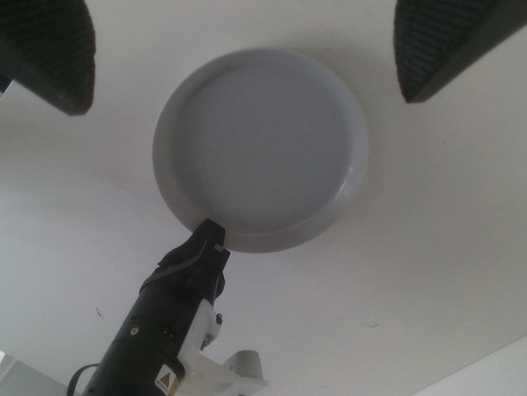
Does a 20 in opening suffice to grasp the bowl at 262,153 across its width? yes
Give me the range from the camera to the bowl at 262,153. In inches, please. 18.6
